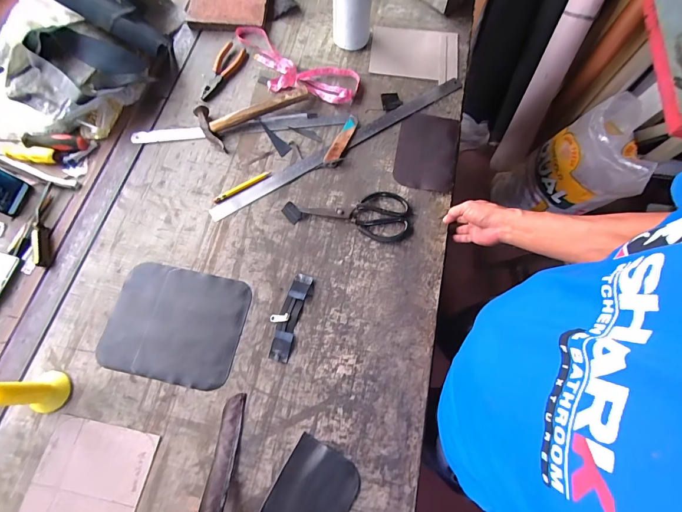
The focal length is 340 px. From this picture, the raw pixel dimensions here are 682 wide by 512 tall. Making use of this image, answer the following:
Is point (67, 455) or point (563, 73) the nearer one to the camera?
point (67, 455)

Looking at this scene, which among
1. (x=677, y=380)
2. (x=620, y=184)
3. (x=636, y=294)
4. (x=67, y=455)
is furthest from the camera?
(x=620, y=184)

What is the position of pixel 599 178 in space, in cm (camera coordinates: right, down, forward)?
(82.6, -24.8, 108.2)

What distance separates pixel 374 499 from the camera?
1.681ft

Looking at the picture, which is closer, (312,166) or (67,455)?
(67,455)

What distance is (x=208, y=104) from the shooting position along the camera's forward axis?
773 millimetres

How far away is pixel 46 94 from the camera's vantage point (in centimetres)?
67.9

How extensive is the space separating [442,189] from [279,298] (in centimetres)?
39.2

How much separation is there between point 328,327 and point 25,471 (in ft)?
1.69

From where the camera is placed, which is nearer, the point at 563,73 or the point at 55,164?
the point at 55,164

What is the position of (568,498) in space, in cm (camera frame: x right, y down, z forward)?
(14.6, 15.6, 21.7)

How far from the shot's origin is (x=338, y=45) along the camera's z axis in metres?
0.83

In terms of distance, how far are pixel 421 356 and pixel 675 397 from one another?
409 mm

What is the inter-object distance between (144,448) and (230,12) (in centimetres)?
94.8

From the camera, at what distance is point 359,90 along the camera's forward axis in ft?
2.56

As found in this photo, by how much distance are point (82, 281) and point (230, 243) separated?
272 millimetres

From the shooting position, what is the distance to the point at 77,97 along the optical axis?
0.67 m

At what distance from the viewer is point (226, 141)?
72.8 centimetres

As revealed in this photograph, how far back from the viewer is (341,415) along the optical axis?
550mm

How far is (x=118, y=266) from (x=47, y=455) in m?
0.31

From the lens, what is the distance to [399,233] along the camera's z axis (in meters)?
0.66

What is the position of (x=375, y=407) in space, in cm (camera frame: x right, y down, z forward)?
(5.6, 24.9, 55.5)

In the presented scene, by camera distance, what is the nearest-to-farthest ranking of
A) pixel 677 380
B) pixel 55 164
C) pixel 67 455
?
pixel 677 380, pixel 67 455, pixel 55 164
